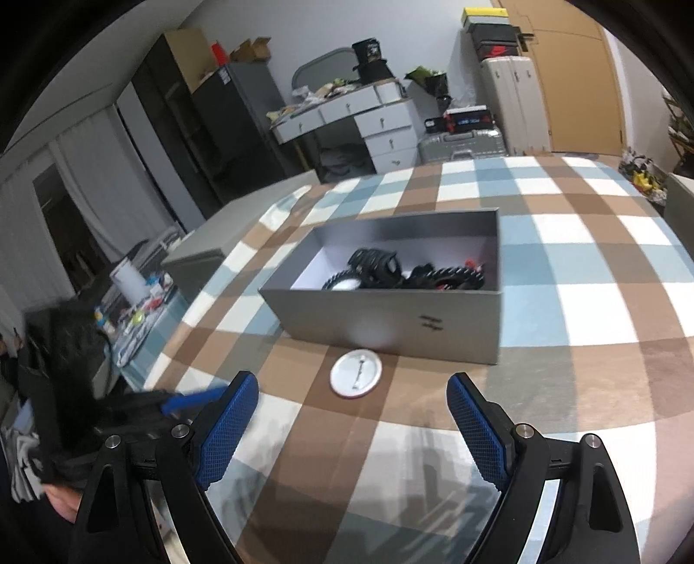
Checking: how far is point <409, 240> from my camera right now in centimetres? Return JSON.
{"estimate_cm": 23.2}
Distance of point <337, 377> from the lens in centimetres? Return JSON.
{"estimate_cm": 19.7}
Does point <442, 286> appear deeper in the image than point <211, 385>? Return JSON.
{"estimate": false}
How far is point <310, 93> from me, looking through this camera in centimetres? Return JSON.
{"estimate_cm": 142.5}
Estimate how far point <337, 377> lies from point <211, 385> in the physical scene. (Unit: centimetres) Return JSON.
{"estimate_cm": 15.1}
Give the depth of point <490, 390> relative to the camera. (Unit: centimetres) Return JSON.
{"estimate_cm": 14.6}
